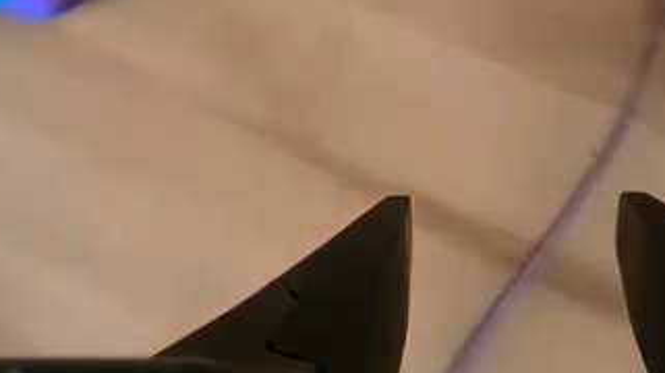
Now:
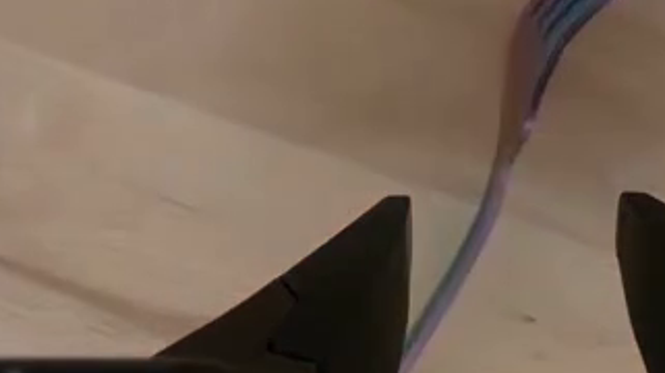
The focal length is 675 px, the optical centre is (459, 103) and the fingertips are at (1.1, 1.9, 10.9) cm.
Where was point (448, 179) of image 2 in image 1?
[594, 88]
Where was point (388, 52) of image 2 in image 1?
out of view
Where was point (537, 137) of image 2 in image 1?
[664, 58]
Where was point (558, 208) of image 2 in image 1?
out of view
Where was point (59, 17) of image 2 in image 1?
out of view
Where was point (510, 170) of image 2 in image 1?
[645, 82]
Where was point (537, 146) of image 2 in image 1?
out of view
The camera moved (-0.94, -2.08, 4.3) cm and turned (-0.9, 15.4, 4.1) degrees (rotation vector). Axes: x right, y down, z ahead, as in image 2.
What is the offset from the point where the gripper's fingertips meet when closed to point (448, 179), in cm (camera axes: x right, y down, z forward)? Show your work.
Same point in image 1: (594, 88)
Lens distortion: small
Without the rotation = (594, 88) rotated by (0.9, -15.4, -4.1) degrees = (409, 75)
Shift in y = 75 - 179 = -104 px
Pixels from centre = 75 - 103 = -28 px
Depth = (focal length * move down - pixels from centre * move ahead) / shift = (675 * (-2.08) - (-28) * 4.3) / (-104) = (-1404 - (-120.4)) / (-104) = -1283.6 / (-104) = 12.3 cm
Right of the camera = (x - centre x) * depth / focal length = (448 - 459) * 12.3 / 675 = -0.2 cm
Down from the camera = (y - centre y) * depth / focal length = (179 - 103) * 12.3 / 675 = 1.4 cm
From the fingertips = (right, down, depth) - fingertips = (-0.2, 1.4, 12.3) - (1.1, 1.9, 10.9) = (-1.3, -0.5, 1.4) cm
Would the fingertips close on that exact spot? maybe
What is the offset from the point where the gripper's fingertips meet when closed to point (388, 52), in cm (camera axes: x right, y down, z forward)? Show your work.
Same point in image 1: out of view, so can't triangulate
Estimated depth ~ 12.0 cm
Right of the camera = (x - centre x) * depth / focal length = (388 - 459) * 12.0 / 675 = -1.3 cm
Down from the camera = (y - centre y) * depth / focal length = (52 - 103) * 12.0 / 675 = -0.9 cm
From the fingertips = (right, down, depth) - fingertips = (-1.3, -0.9, 12.0) - (1.1, 1.9, 10.9) = (-2.4, -2.8, 1.1) cm
Would the fingertips close on that exact spot? no
